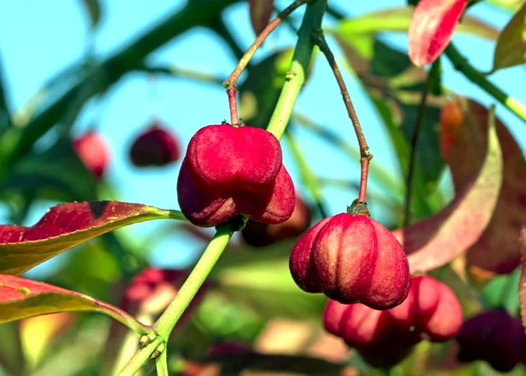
1. camera to the red leaf at pixel 467,167 distance pls
Answer in centimeters. A rough figure will do.
About 17 centimeters
2. From the camera, how far is the fruit stalk at pixel 351,112? Answer in centimeters. A rough figure will do.
About 13 centimeters
